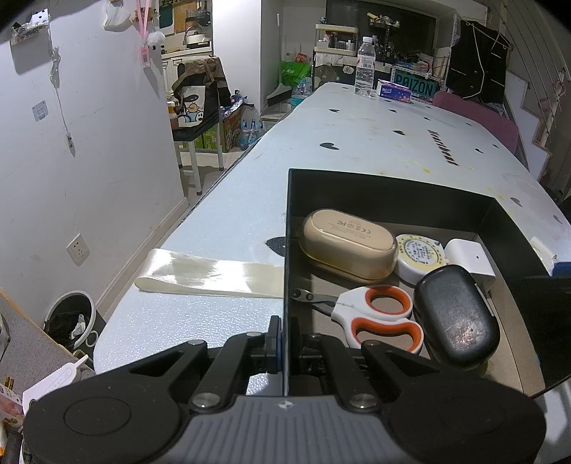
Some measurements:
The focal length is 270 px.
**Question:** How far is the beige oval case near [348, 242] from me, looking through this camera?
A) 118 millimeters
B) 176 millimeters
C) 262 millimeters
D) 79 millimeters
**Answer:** B

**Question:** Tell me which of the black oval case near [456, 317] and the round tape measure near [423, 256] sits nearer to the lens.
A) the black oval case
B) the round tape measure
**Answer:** A

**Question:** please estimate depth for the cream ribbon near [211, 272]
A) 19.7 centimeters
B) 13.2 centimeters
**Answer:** A

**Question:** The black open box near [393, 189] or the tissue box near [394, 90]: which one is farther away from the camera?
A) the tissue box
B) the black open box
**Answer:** A

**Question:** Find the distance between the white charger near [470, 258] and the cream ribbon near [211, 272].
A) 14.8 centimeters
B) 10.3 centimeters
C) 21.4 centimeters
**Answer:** C

